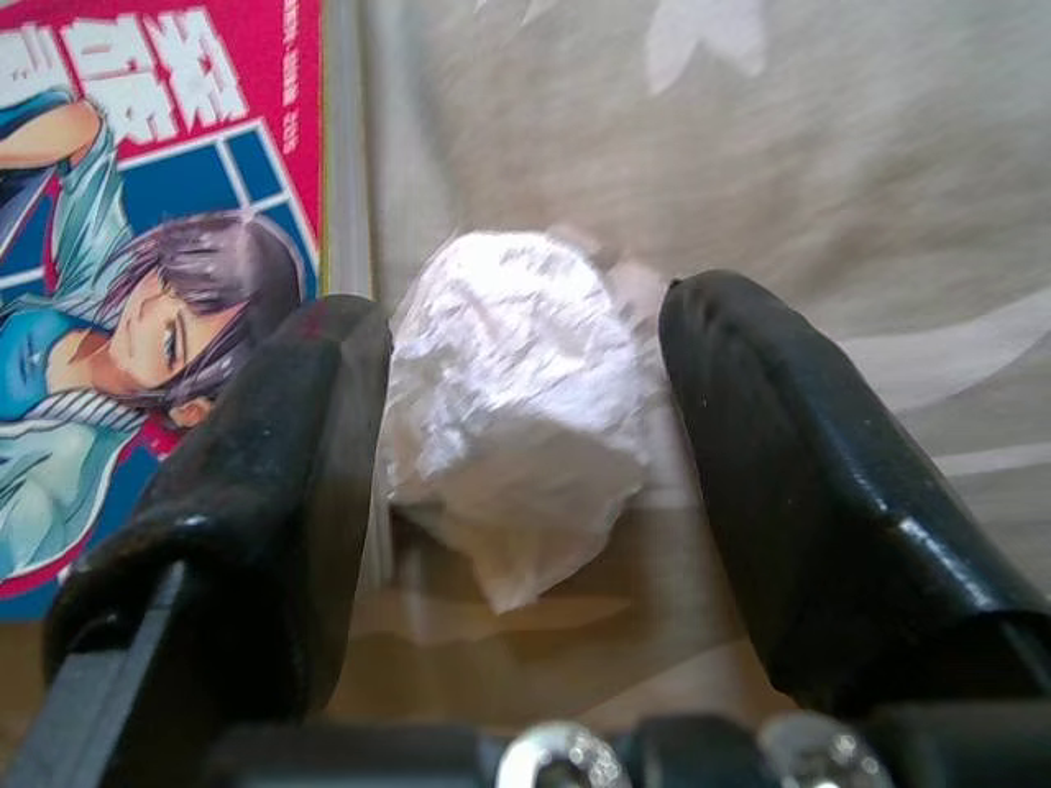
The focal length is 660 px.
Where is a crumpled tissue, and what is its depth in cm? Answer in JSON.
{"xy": [511, 404], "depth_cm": 9.2}
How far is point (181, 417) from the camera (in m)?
0.129
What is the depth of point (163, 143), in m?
0.142
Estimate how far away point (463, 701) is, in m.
0.125
